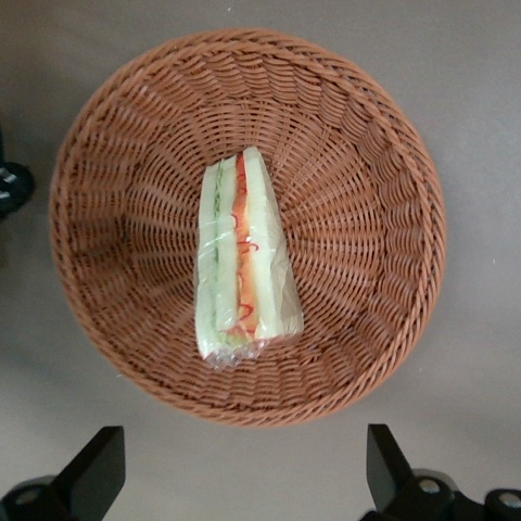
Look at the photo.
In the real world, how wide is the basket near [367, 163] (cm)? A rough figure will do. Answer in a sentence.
The estimated width of the basket near [367, 163] is 29 cm.
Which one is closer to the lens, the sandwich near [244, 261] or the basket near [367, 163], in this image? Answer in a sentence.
Between the basket near [367, 163] and the sandwich near [244, 261], the nearer to the camera turns out to be the sandwich.
